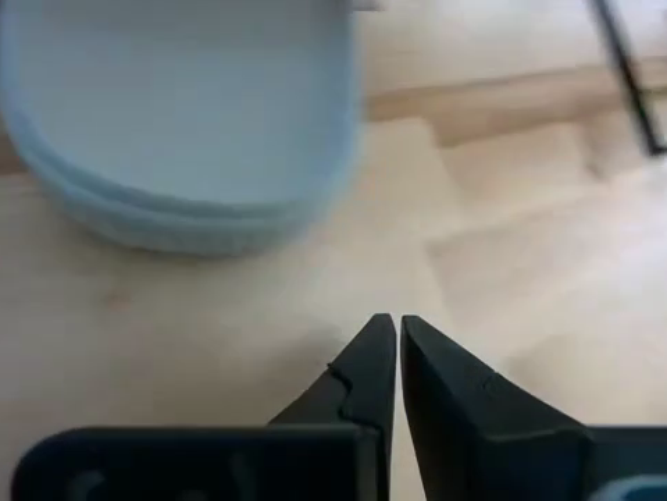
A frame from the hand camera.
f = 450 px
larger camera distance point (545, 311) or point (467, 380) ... Point (545, 311)
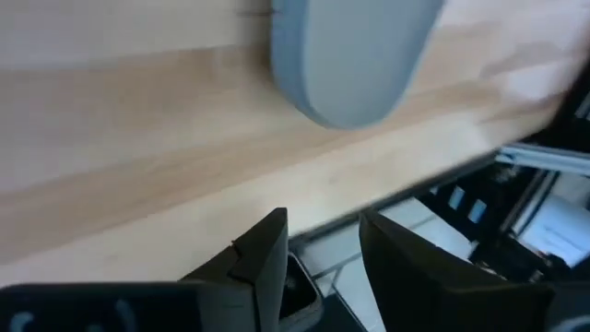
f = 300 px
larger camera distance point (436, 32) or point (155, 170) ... Point (436, 32)
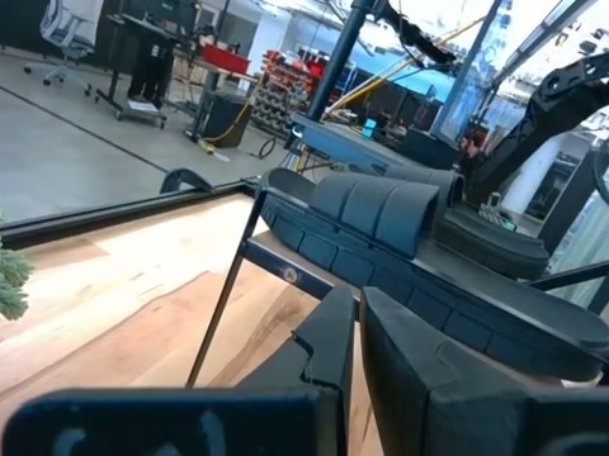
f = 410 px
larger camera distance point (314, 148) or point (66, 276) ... Point (314, 148)
